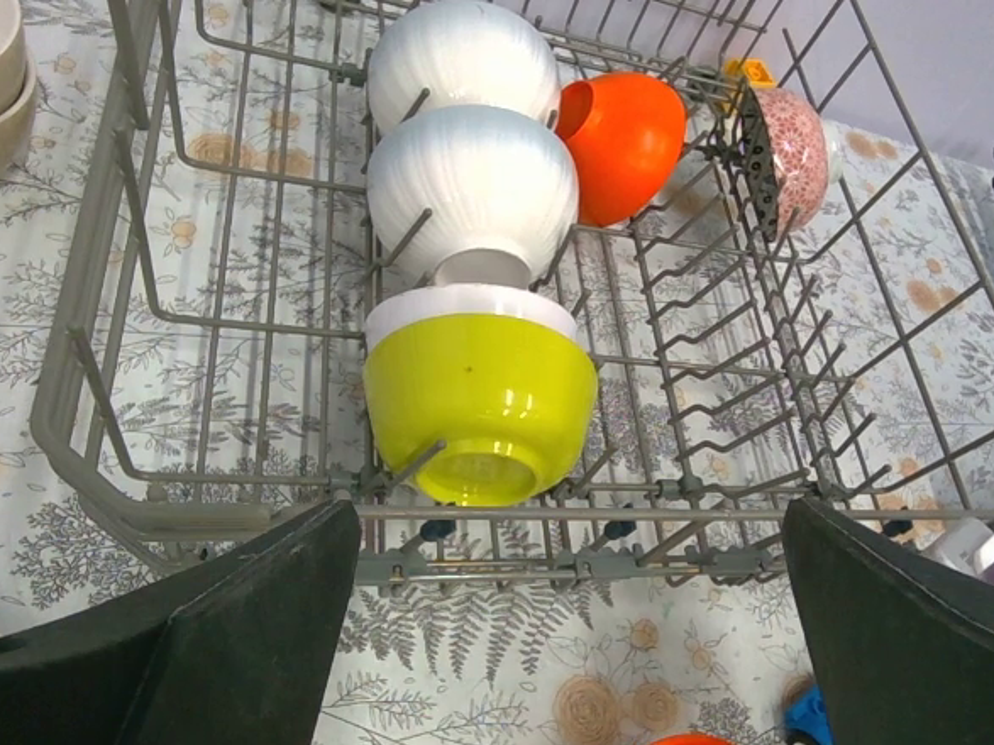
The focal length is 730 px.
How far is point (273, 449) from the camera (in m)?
0.393
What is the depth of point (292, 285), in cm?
44.3
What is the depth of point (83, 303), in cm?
23.7
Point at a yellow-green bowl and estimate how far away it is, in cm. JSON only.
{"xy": [480, 381], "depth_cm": 30.6}
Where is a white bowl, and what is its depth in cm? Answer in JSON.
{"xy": [459, 49], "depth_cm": 39.8}
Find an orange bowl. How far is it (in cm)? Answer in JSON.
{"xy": [620, 114], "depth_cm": 47.1}
